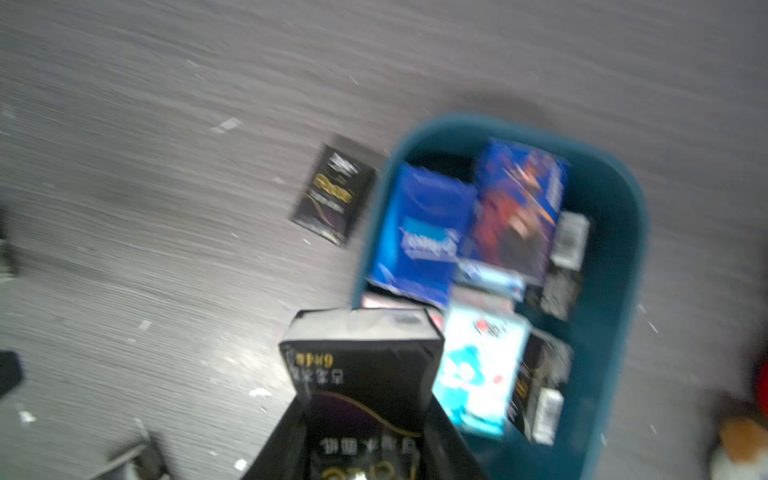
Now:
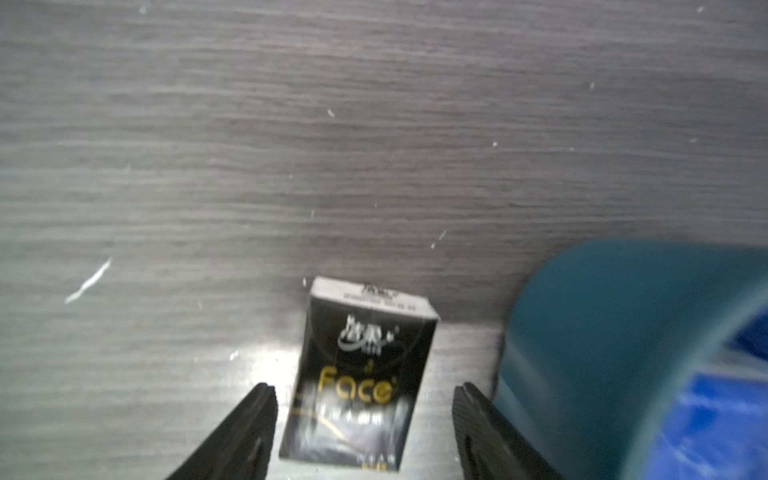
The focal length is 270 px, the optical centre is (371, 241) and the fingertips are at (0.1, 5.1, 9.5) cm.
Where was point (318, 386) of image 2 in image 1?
[316, 184]
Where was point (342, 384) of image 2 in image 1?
[328, 186]
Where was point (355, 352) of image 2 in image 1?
[339, 173]
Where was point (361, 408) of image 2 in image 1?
[335, 202]
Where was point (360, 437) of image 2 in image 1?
[332, 218]
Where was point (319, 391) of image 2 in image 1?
[317, 187]
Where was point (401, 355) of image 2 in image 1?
[359, 182]
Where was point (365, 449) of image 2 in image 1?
[332, 225]
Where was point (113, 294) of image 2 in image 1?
[234, 134]
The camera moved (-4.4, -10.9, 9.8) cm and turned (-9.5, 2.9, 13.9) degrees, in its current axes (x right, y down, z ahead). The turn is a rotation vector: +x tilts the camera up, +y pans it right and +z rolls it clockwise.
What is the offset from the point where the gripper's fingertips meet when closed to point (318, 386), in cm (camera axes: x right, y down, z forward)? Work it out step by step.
In image 1: (316, 184)
Lens distortion: small
Corrected for the turn = (316, 184) rotated by (9.5, -2.9, -13.9) degrees = (280, 152)
Shift in y = 152 − 386 = -234 px
Pixels from centre = 152 − 241 = -89 px
Depth = (focal length × move down − pixels from centre × move ahead) ÷ shift = (270 × (-10.9) − (-89) × 9.8) ÷ (-234) = (-2943 − (-872.2)) ÷ (-234) = -2070.8 ÷ (-234) = 8.8 cm
Right of the camera ≈ -1.7 cm
Down from the camera ≈ 4.4 cm
From the fingertips = (right, down, depth) − fingertips = (-1.7, 4.4, 8.8) − (0.1, 5.1, 9.5) = (-1.8, -0.7, -0.7) cm
Would closing now pinch that exact spot? yes
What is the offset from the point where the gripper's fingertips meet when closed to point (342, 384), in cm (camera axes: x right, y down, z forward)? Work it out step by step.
In image 1: (328, 186)
Lens distortion: small
Corrected for the turn = (328, 186) rotated by (9.5, -2.9, -13.9) degrees = (293, 152)
Shift in y = 152 − 384 = -232 px
Pixels from centre = 152 − 241 = -89 px
Depth = (focal length × move down − pixels from centre × move ahead) ÷ shift = (270 × (-10.9) − (-89) × 9.8) ÷ (-232) = (-2943 − (-872.2)) ÷ (-232) = -2070.8 ÷ (-232) = 8.9 cm
Right of the camera ≈ -1.0 cm
Down from the camera ≈ 4.4 cm
From the fingertips = (right, down, depth) − fingertips = (-1.0, 4.4, 8.9) − (0.1, 5.1, 9.5) = (-1.1, -0.7, -0.6) cm
Would closing now pinch that exact spot? yes
